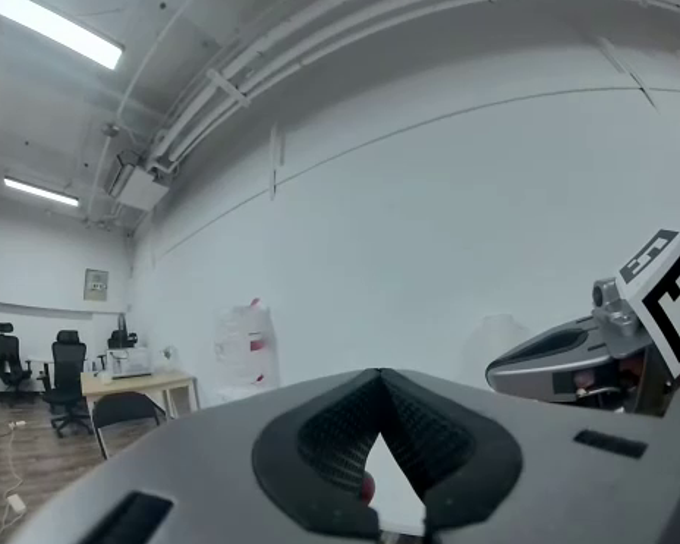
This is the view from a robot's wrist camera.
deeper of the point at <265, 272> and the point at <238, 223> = the point at <238, 223>
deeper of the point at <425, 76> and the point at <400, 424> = the point at <425, 76>
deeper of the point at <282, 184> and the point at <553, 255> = the point at <282, 184>
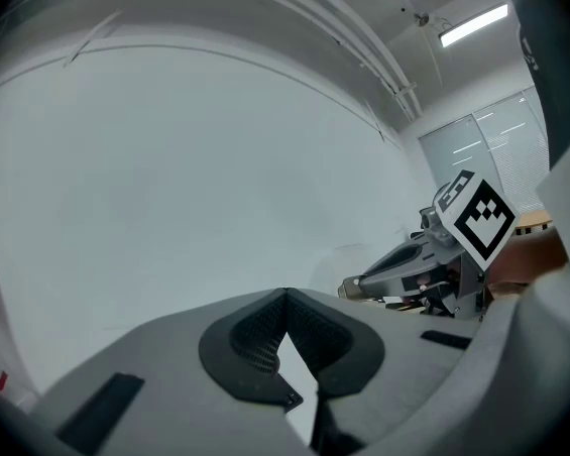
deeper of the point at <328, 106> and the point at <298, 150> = the point at <328, 106>
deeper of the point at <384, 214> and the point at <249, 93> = the point at <384, 214>
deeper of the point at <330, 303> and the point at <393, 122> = the point at <393, 122>
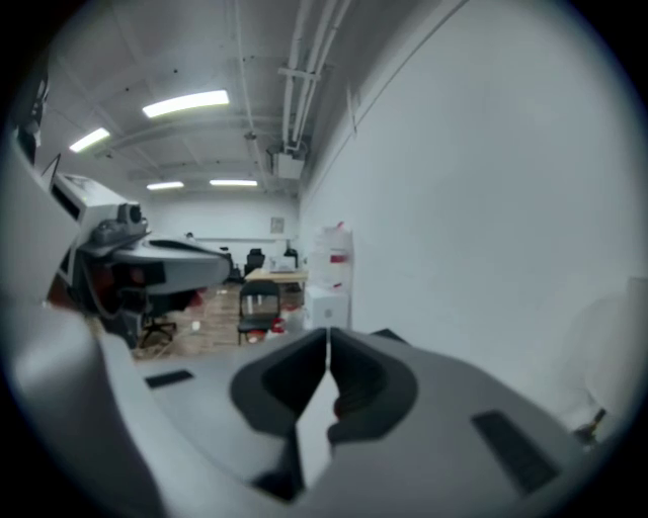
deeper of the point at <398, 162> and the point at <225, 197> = the point at <225, 197>
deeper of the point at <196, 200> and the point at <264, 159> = the point at <196, 200>
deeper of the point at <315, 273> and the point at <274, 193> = the point at <274, 193>
